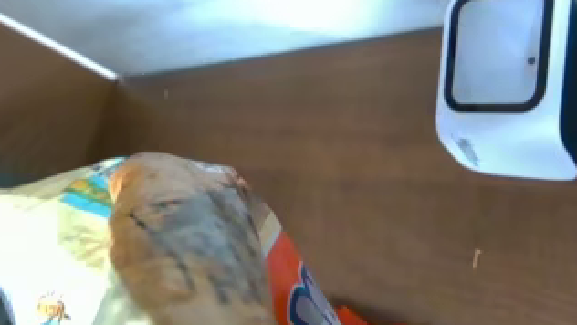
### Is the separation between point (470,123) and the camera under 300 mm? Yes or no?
no

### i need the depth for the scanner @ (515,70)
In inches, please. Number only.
15.8

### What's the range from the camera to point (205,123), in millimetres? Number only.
781

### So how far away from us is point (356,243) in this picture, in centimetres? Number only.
52.9

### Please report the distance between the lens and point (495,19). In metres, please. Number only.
0.417

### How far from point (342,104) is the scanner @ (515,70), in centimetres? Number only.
22.9

